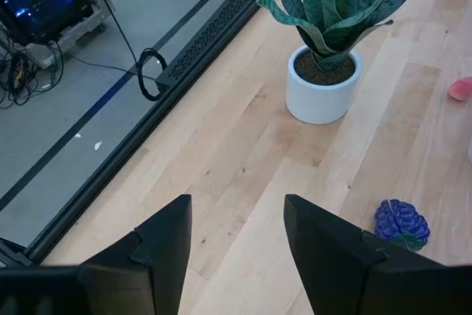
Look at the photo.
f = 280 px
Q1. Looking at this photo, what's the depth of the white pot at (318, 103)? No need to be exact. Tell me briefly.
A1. Somewhere near 15in.

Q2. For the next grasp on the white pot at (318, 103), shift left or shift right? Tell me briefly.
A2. Right, as far as I can tell.

